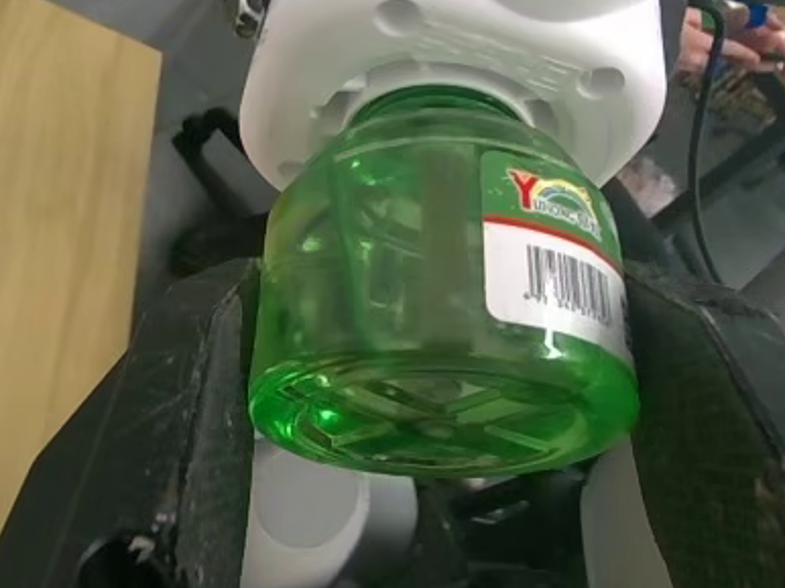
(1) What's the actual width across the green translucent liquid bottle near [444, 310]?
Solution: approx. 3.9 cm
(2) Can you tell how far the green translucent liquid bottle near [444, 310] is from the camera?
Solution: approx. 7.4 cm
